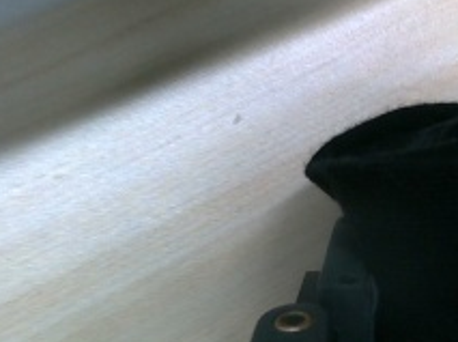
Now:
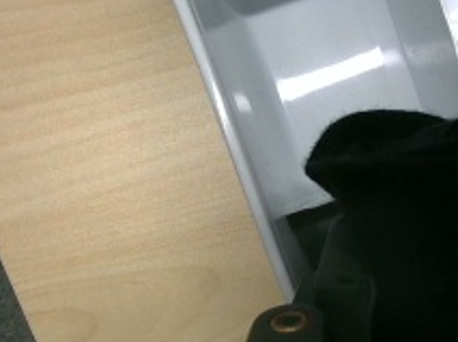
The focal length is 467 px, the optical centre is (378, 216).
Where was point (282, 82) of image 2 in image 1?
out of view
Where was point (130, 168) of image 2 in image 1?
out of view
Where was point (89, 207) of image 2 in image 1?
out of view
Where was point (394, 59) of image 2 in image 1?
out of view
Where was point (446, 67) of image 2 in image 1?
out of view
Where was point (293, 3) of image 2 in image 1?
out of view
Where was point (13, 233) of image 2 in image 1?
out of view
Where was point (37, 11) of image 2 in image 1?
out of view
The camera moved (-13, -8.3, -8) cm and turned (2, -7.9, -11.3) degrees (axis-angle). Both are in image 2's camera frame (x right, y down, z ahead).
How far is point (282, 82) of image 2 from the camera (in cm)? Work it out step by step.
In image 1: out of view, so can't triangulate
Depth ≈ 17.2 cm
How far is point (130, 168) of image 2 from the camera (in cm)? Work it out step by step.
In image 1: out of view, so can't triangulate
Depth ≈ 17.1 cm
